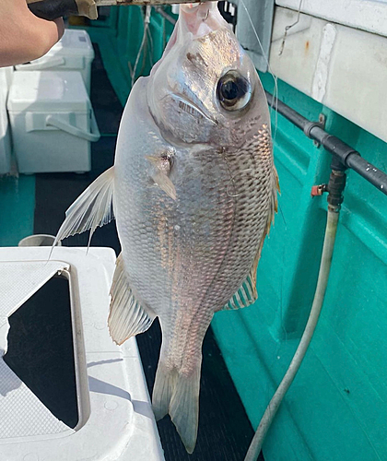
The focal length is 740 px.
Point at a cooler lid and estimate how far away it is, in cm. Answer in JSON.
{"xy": [48, 92], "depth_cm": 314.8}
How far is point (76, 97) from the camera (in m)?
3.134
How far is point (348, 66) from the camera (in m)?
1.501
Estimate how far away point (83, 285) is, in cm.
162.8
